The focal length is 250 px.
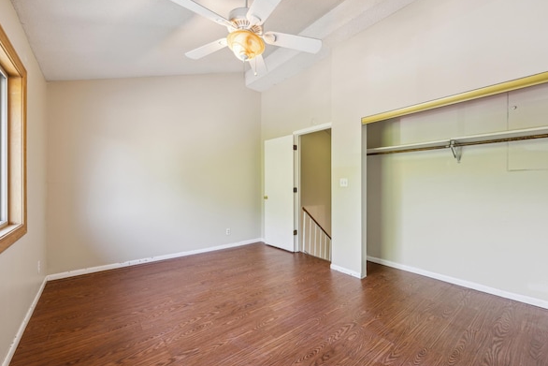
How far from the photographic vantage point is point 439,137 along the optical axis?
300 centimetres

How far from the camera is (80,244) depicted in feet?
10.5

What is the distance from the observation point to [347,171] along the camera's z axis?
3180mm

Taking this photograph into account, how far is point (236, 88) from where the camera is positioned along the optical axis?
4.60m

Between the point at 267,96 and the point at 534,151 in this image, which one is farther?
the point at 267,96

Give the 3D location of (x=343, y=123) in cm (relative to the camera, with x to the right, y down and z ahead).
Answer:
(88, -76, 321)

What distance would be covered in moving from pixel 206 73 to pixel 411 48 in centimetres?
302

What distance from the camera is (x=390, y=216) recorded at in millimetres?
3450

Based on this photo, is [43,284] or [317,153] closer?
[43,284]

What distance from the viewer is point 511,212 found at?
2512mm

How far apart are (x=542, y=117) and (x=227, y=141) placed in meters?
3.95

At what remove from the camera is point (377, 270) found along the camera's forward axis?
3.29 meters

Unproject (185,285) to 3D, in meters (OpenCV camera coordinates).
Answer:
(-1.05, 1.21, 2.90)

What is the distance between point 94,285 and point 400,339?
324cm

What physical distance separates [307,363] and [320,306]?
30.4 inches

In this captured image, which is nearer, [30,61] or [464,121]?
[30,61]

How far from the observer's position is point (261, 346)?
1.81m

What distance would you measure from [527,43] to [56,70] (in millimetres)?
4519

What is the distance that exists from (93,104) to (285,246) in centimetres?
353

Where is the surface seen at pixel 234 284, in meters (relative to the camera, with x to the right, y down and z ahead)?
(-0.47, 1.20, 2.92)

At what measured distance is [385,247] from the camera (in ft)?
11.5

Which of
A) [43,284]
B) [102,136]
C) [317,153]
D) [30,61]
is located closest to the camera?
[30,61]

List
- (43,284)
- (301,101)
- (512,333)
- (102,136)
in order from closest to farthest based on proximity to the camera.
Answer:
(512,333) < (43,284) < (102,136) < (301,101)
